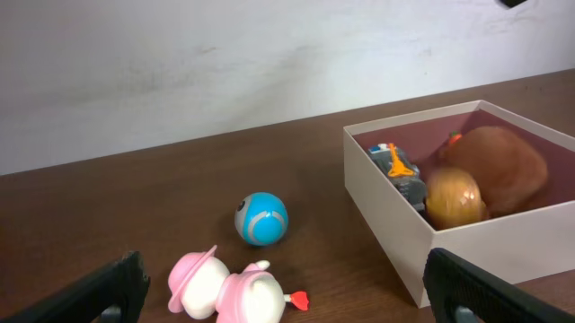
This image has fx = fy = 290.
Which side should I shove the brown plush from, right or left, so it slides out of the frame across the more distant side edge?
Right.
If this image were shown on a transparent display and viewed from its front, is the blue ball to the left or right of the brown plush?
Left.
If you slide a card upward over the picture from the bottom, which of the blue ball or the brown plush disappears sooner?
The blue ball.
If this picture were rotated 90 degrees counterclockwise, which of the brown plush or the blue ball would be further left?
The brown plush.
